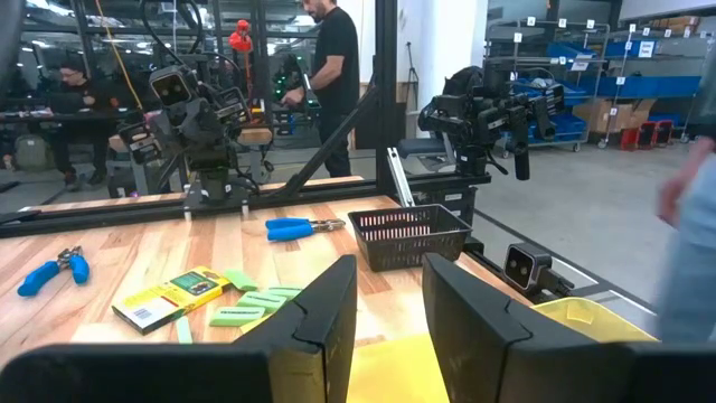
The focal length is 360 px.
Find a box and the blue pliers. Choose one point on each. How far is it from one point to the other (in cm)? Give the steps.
Box: at (158, 306), depth ≈ 41.0 cm
Blue pliers: at (286, 228), depth ≈ 60.1 cm
Difference across the image ≈ 13.3 cm
Depth difference = 60.1 - 41.0 = 19.1 cm
Distance = √(difference across the image² + depth difference²) = √(13.3² + 19.1²) = 23.3 cm
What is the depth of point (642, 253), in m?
2.319
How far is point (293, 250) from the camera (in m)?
0.567
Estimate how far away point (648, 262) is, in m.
2.214
